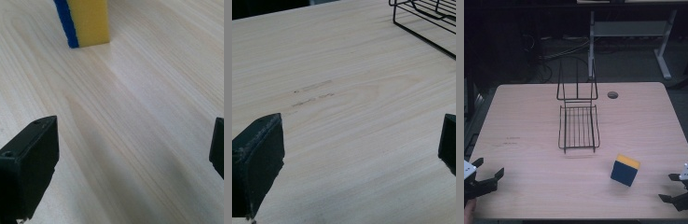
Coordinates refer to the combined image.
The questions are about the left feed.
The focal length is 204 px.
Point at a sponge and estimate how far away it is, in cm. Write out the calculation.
Location: (89, 22)
Edges: (62, 24), (107, 20)
Size in pixels = √((107 - 62)² + (24 - 20)²) = 45 px
Physical size ≈ 3.3 cm
Distance from the camera = focal length × physical size / size in pixels = 204 × 3.3 / 45 = 15.0 cm
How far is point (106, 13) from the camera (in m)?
0.144
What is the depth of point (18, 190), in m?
0.063
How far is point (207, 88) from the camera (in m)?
0.149
